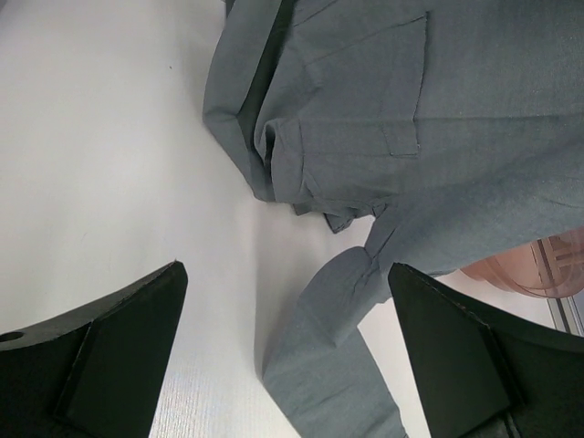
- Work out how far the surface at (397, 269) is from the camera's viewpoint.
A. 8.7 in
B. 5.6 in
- B
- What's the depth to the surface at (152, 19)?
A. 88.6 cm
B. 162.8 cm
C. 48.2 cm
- C
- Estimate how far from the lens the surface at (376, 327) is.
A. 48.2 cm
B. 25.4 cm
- A
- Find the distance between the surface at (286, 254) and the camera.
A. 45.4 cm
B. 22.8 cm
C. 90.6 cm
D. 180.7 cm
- A
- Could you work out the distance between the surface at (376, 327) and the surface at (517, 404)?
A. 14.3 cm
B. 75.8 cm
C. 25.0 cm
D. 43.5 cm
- D
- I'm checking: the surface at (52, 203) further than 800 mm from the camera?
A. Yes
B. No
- B
